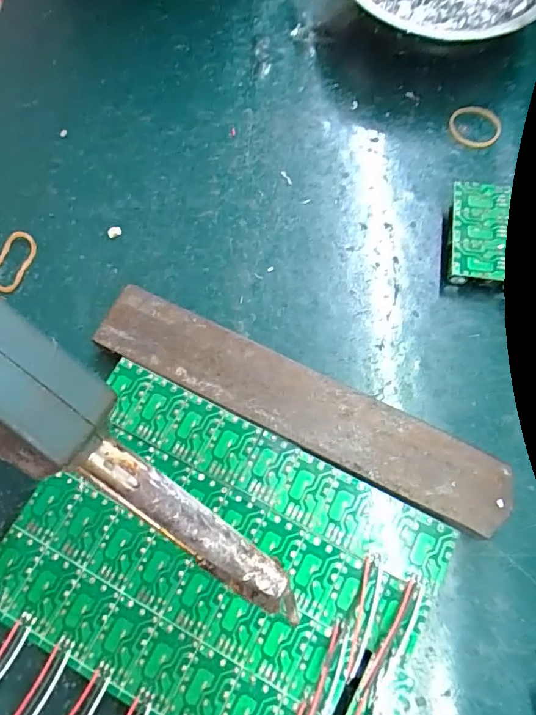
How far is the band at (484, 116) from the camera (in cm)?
27.9
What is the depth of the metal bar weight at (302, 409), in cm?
22.5
